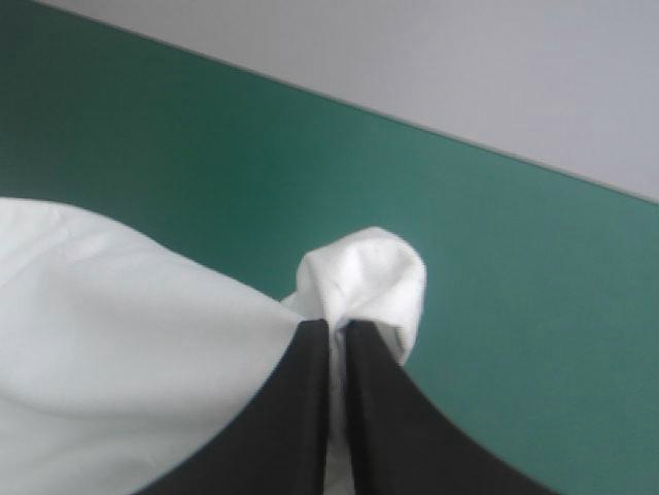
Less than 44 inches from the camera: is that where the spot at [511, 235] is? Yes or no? yes
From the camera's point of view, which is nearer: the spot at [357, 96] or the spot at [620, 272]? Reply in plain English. The spot at [620, 272] is nearer the lens.
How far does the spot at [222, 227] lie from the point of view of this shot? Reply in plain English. It's about 18.3 inches away.
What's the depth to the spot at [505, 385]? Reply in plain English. It's 16.0 inches away.
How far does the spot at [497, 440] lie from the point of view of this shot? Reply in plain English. Somewhere near 15.4 inches.
